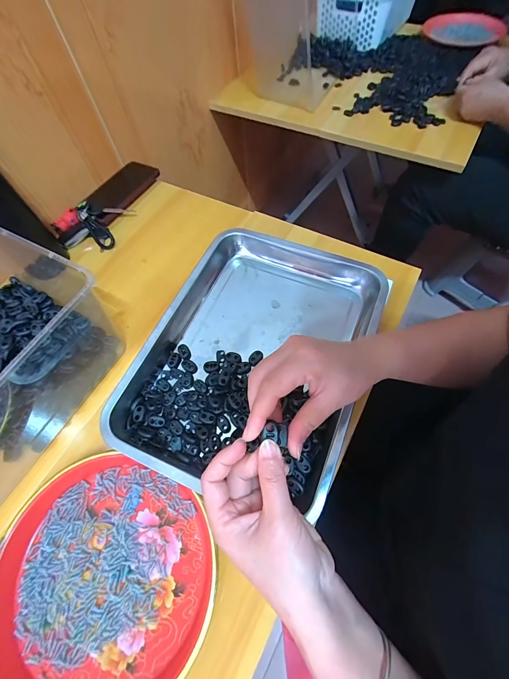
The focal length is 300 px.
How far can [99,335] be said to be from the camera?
43.6 centimetres

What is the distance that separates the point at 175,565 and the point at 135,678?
89 mm

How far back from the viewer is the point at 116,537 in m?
0.325

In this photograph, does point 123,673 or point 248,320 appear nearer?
point 123,673

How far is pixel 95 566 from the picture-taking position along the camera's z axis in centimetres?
31.5

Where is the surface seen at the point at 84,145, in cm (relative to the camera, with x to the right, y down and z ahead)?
(-33.4, -38.1, 59.3)

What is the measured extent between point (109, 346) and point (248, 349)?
0.203 m

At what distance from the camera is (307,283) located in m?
0.475

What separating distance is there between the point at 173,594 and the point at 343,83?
1333 mm

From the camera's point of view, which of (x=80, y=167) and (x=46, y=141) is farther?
(x=80, y=167)

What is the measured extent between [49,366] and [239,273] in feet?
0.997

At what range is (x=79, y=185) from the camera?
1.977 feet

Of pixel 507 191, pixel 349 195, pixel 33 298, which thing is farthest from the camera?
pixel 349 195

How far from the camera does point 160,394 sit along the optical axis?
0.395m

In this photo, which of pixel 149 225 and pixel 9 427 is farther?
pixel 149 225

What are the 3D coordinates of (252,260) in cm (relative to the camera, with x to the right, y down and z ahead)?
(-0.3, -12.9, 49.6)

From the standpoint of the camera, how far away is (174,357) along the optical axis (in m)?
0.421

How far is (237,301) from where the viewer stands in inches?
18.53

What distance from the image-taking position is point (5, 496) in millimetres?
366

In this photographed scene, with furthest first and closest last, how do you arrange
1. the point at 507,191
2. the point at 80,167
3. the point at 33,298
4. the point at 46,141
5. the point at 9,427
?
the point at 507,191 > the point at 80,167 > the point at 46,141 > the point at 33,298 > the point at 9,427

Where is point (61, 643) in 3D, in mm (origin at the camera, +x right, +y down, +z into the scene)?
(-185, 291, 290)

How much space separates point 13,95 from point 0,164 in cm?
10.5

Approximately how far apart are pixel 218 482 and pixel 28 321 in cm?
38.8
